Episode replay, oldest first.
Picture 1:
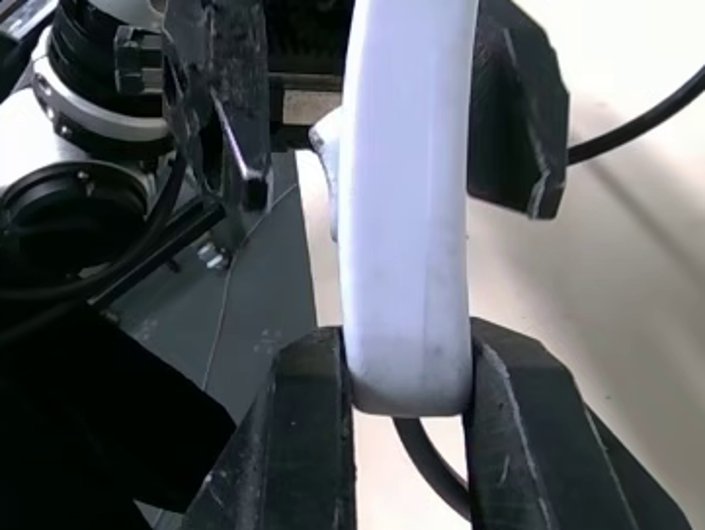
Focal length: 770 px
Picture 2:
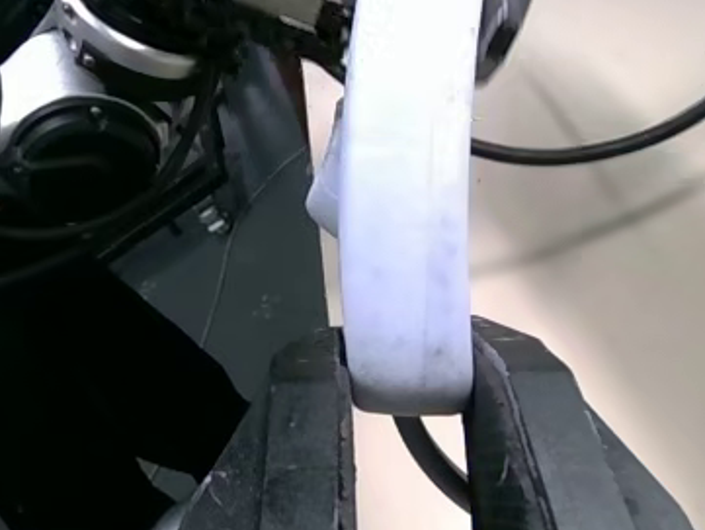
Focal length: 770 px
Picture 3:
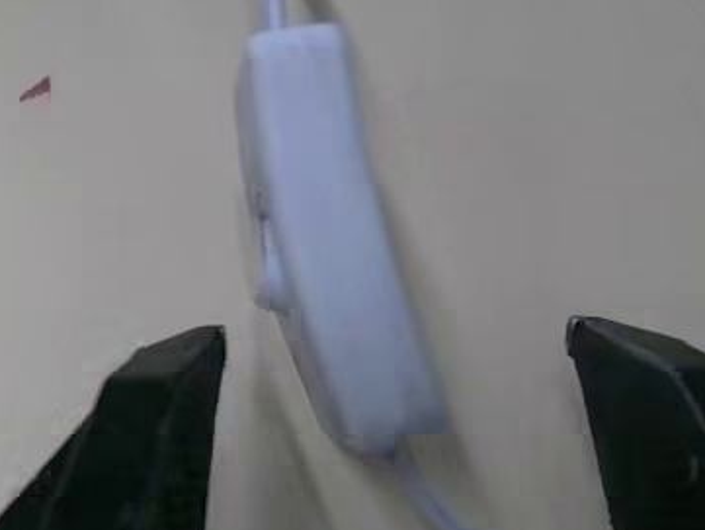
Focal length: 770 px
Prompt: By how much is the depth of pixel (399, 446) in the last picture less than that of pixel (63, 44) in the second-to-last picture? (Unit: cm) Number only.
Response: 20.2

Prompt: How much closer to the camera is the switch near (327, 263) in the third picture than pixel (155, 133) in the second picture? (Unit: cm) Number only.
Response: 22.3

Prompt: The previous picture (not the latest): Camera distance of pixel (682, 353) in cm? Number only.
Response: 22.6

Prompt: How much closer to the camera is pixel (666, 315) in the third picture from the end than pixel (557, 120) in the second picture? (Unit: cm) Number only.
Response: 7.0

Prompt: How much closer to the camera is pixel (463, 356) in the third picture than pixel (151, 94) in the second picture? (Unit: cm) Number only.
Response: 19.7

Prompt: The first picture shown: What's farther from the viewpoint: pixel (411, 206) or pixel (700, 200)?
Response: pixel (700, 200)

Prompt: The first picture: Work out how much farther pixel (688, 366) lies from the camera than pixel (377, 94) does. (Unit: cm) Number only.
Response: 14.0

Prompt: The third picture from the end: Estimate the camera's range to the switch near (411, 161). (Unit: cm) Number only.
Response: 8.5

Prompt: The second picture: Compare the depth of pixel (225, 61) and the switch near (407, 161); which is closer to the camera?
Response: switch near (407, 161)

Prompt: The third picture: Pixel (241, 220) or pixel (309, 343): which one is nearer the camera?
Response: pixel (309, 343)

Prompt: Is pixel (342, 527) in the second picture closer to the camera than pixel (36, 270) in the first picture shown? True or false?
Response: true

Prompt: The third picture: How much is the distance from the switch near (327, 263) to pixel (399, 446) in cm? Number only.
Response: 3.0

